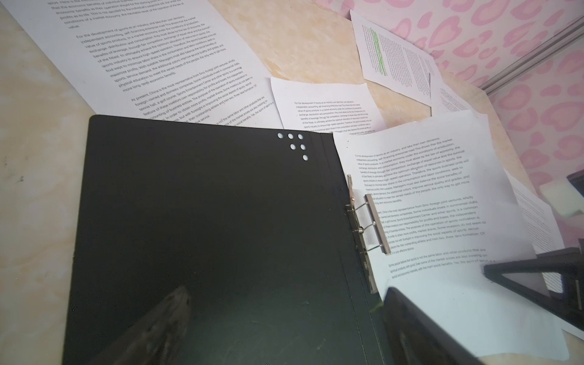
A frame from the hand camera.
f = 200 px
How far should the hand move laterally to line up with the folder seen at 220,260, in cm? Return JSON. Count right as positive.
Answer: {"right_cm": -5.7}
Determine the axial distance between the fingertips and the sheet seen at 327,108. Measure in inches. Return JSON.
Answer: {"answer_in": 10.8}
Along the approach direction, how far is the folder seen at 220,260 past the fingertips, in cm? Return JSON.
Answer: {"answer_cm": 7.5}
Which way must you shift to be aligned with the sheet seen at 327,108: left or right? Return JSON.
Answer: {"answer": "right"}
